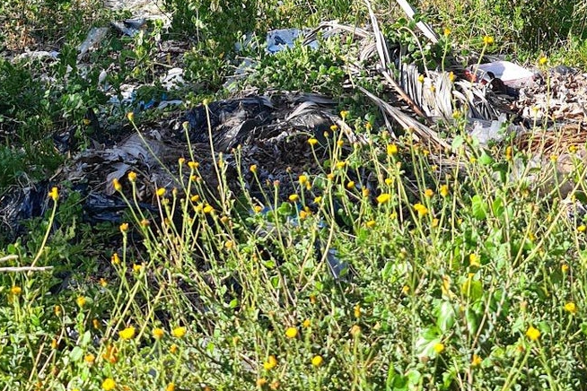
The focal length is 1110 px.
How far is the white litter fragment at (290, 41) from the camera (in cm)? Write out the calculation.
Edge pixels: (264, 47), (315, 31)
Physical size ~ 20.7 cm
Apparent size = sqrt((315 - 264)**2 + (47 - 31)**2) = 53 px
Distance from the camera = focal length * physical size / apparent size = 1110 * 20.7 / 53 = 433.5 cm
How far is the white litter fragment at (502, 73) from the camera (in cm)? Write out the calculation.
Edge pixels: (474, 66), (534, 82)
Physical size ~ 22.8 cm
Apparent size = sqrt((534 - 474)**2 + (82 - 66)**2) = 62 px
Distance from the camera = focal length * physical size / apparent size = 1110 * 22.8 / 62 = 408.2 cm
